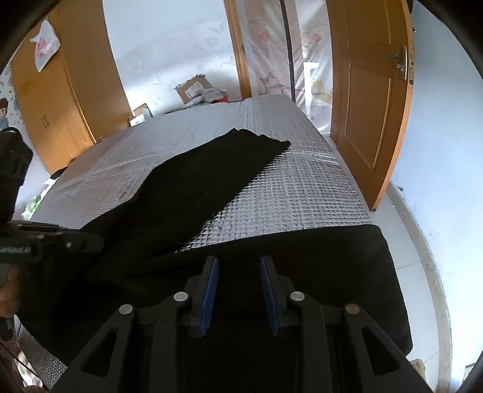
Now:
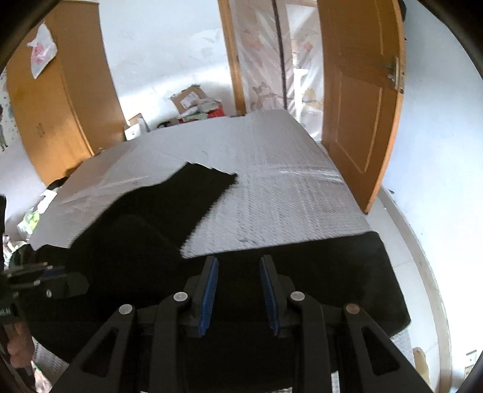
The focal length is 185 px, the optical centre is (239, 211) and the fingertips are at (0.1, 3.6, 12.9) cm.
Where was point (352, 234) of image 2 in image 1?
[353, 224]
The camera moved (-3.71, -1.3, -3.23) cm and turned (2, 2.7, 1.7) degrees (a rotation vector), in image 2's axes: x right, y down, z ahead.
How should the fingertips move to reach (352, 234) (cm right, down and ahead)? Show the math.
In image 1: (353, 224)
Lens distortion: too large to triangulate
Depth ≈ 18.1 cm
Right of the camera ≈ 12.8 cm
Down from the camera ≈ 2.6 cm
From the fingertips = (right, down, depth) - fingertips = (12.8, 2.6, 18.1) - (0.1, 3.6, 12.9) = (12.7, -1.0, 5.2) cm
Is that point where the fingertips would close? no
